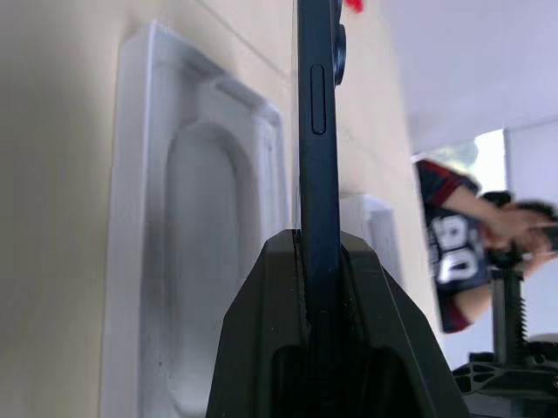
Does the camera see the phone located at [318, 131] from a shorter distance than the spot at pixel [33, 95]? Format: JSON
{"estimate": true}
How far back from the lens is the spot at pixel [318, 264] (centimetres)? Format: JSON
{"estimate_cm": 7.1}
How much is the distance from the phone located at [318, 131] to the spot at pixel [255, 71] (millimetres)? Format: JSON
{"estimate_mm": 171}
